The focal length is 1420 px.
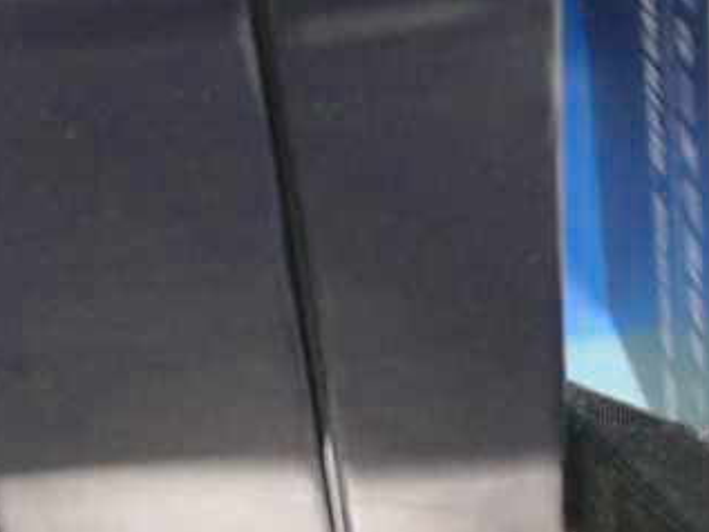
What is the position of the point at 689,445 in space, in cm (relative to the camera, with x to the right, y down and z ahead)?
(3.1, 1.6, 13.1)

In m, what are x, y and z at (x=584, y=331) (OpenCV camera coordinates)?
(0.046, 0.013, 0.289)

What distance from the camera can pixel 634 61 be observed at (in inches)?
8.51

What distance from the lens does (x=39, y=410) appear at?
4.56 inches

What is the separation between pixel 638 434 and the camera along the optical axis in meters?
0.136

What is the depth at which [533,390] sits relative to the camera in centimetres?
11.8

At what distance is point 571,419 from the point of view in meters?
0.143

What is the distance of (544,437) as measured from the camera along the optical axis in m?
0.122

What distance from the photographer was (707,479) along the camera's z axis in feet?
0.396

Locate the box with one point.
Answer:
(153, 235)

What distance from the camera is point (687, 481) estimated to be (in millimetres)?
121
